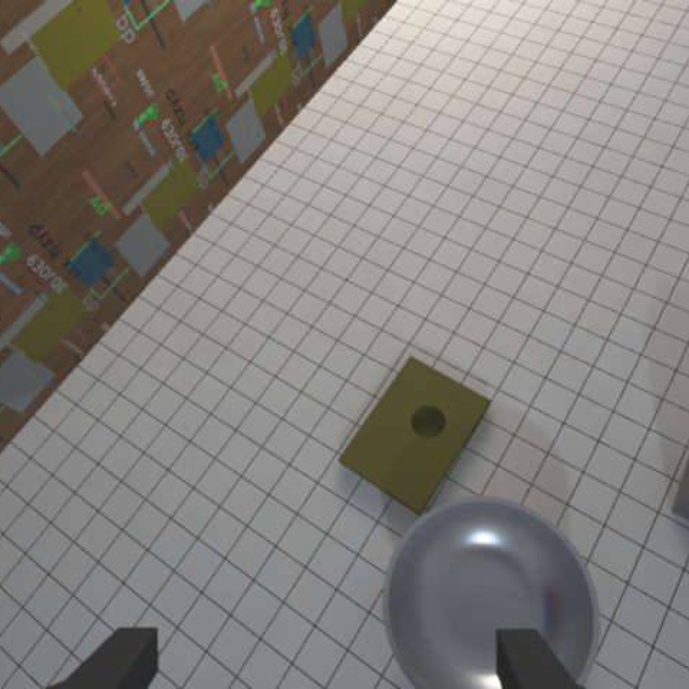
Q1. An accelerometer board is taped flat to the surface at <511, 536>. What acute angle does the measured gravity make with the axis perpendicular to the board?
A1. 46°

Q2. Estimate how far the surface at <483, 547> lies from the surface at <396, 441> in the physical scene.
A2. 0.077 m

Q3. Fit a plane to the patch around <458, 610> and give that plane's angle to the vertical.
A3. 90°

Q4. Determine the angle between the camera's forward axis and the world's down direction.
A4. 28°

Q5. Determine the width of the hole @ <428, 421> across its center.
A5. 0.021 m

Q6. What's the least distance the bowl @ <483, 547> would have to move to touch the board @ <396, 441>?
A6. 0.015 m

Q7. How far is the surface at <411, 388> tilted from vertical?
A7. 90°

